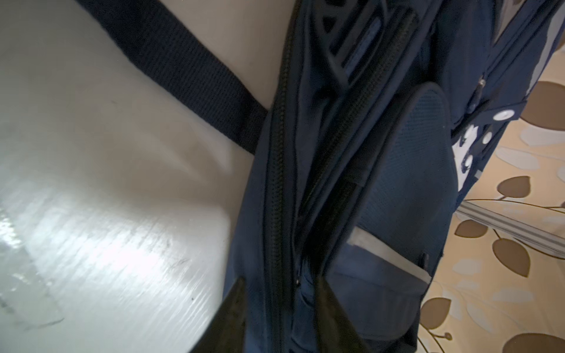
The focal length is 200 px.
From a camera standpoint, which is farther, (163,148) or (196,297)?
(196,297)

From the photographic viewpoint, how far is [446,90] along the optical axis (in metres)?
0.147

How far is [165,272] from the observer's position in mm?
108

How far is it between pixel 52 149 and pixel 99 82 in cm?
2.7

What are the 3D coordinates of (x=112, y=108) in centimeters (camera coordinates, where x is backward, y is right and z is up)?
(-7.3, -6.3, 2.4)

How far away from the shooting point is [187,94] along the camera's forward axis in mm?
86

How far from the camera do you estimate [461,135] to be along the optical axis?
0.194m

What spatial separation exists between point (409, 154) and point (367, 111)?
2.52 inches

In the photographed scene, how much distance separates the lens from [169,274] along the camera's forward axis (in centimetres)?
11.0

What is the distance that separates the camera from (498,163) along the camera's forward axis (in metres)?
0.463

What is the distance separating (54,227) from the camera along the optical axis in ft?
0.246

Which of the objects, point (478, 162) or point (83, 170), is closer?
point (83, 170)

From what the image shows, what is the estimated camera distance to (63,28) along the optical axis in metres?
0.060

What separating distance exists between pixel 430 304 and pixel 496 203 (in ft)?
1.127

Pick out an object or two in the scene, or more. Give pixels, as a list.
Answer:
- bag (381, 183)

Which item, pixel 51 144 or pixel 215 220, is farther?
pixel 215 220

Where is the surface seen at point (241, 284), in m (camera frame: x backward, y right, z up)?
(-0.086, -0.018, -0.044)

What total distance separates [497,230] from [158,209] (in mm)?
908
